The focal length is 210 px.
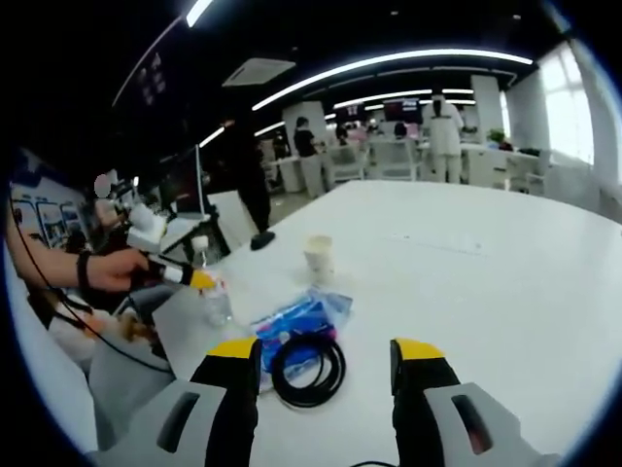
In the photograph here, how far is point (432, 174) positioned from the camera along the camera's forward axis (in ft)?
8.016

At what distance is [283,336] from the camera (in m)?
0.300

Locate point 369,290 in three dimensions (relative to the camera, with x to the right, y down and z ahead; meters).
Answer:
(0.094, 0.089, 0.382)

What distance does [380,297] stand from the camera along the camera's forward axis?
36.0 cm

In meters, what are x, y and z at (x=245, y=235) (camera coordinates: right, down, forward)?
(-0.803, -0.086, 2.089)

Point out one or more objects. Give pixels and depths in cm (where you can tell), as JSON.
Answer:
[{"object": "cable coil", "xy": [306, 368]}, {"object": "blue packet", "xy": [296, 315], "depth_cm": 32.3}, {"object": "bottle", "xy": [215, 299], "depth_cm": 34.0}, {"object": "cup", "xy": [319, 257], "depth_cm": 39.8}]

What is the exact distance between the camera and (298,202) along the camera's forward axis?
356.0cm

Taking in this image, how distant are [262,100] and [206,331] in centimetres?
500.3

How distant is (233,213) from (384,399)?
203.3 centimetres

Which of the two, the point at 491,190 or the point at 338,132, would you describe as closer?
the point at 491,190

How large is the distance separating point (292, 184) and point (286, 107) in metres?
2.504

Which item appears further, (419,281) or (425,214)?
(425,214)

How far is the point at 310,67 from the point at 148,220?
4421mm

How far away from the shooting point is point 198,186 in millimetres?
550

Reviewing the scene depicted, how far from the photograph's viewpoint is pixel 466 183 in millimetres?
2334

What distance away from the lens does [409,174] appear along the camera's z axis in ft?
7.279

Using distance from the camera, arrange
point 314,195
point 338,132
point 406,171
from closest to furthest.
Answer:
1. point 406,171
2. point 338,132
3. point 314,195

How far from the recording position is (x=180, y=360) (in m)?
0.292
